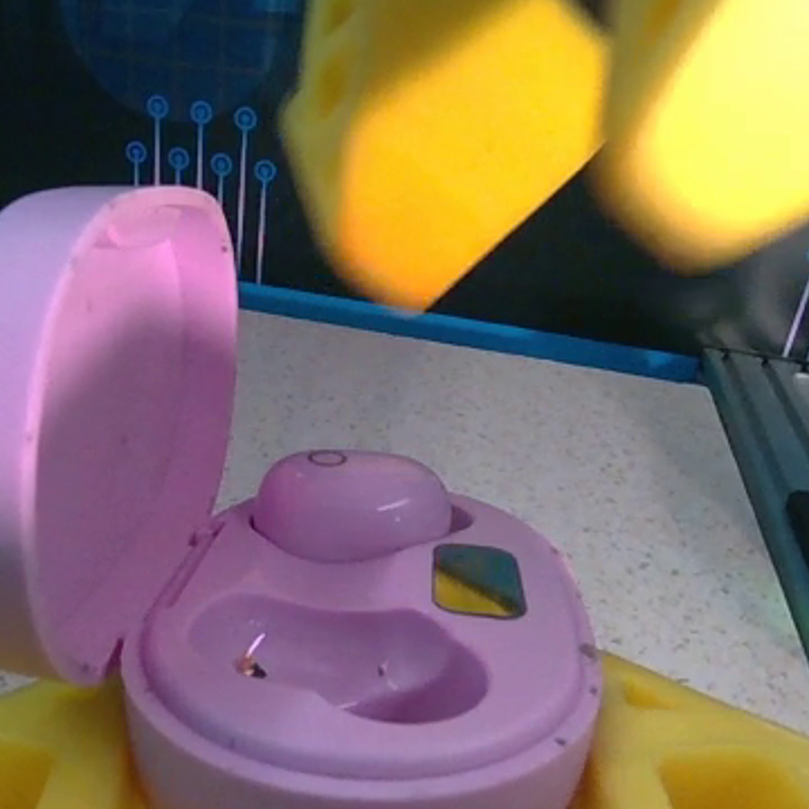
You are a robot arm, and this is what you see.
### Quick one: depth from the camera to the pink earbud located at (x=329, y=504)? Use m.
The camera sees the pink earbud located at (x=329, y=504) at a depth of 0.086 m.

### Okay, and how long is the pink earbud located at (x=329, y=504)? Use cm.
Taking its longest dimension, the pink earbud located at (x=329, y=504) measures about 2.0 cm.

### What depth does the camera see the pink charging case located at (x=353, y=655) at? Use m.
The pink charging case located at (x=353, y=655) appears at a camera distance of 0.074 m.

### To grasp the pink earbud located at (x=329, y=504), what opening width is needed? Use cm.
To grasp the pink earbud located at (x=329, y=504), the gripper must open about 1.1 cm.

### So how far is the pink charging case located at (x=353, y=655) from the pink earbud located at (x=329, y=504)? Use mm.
The distance of the pink charging case located at (x=353, y=655) from the pink earbud located at (x=329, y=504) is about 17 mm.

